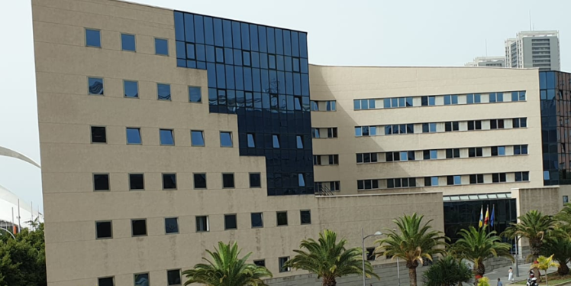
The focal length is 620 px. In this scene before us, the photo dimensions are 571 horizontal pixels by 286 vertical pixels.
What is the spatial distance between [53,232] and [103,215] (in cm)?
389

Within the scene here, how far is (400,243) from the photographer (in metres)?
53.3

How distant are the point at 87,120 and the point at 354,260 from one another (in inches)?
905

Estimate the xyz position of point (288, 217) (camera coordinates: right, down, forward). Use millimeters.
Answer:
(329, 7077, 58885)

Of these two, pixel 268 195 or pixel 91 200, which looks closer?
pixel 91 200

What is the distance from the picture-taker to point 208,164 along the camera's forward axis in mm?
54190

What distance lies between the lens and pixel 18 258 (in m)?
52.8

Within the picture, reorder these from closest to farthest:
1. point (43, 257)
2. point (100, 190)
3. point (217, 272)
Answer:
point (217, 272), point (100, 190), point (43, 257)

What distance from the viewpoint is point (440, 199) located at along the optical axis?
7135 cm

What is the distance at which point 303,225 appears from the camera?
5989cm

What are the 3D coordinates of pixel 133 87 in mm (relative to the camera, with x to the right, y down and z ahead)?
(-12110, -4415, 50465)

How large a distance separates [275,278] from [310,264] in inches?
397

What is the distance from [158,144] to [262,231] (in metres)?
12.8

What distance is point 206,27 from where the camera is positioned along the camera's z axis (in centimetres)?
5523

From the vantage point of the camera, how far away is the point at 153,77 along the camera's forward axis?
51.7m

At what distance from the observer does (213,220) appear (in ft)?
177

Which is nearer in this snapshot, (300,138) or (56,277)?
(56,277)

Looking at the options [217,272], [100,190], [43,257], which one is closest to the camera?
[217,272]

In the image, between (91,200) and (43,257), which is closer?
(91,200)

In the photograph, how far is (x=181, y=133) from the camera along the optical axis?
52707mm

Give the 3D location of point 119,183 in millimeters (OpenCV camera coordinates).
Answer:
(-12925, 3196, 48952)

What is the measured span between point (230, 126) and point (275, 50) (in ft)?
30.2

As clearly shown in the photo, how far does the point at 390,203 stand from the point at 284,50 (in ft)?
65.9
